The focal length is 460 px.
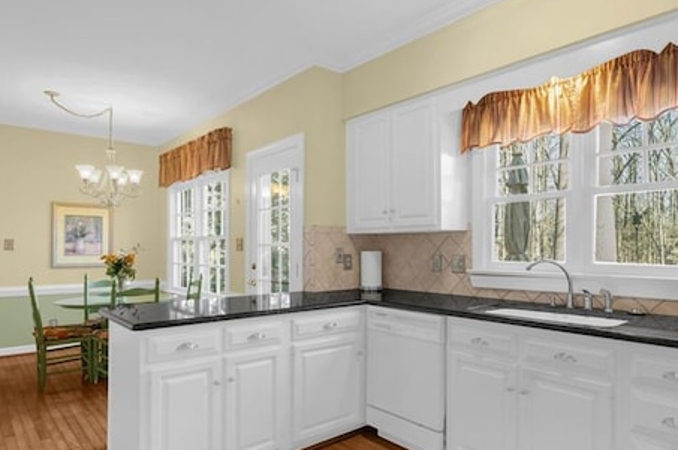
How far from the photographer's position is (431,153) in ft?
10.6

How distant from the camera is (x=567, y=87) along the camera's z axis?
2571mm

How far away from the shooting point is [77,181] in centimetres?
650

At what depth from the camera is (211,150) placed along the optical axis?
5.33m

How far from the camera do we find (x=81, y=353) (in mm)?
4926

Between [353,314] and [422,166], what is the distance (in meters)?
1.15

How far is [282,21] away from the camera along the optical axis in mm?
3395

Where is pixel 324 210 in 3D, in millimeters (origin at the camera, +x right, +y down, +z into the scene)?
(-110, -119, 3920)

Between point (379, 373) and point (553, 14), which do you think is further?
point (379, 373)

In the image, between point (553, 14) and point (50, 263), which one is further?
point (50, 263)

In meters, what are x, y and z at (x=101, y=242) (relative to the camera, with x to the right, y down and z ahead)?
(-3.17, 0.26, 6.64)

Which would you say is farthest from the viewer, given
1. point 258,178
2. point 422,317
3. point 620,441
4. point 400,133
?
point 258,178

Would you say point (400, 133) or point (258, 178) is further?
point (258, 178)

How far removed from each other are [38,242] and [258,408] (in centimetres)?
485

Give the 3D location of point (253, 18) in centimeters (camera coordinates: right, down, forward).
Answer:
(-57, -142, 337)

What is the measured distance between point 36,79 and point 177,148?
68.1 inches

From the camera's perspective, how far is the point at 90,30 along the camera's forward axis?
12.0 ft

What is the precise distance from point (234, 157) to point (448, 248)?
2719mm

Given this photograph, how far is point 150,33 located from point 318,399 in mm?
2907

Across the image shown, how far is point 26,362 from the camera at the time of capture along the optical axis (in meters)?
5.68

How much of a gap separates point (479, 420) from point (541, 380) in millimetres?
481

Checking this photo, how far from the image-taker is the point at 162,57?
4092 millimetres

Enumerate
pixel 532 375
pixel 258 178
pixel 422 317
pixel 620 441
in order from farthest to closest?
pixel 258 178 > pixel 422 317 > pixel 532 375 > pixel 620 441
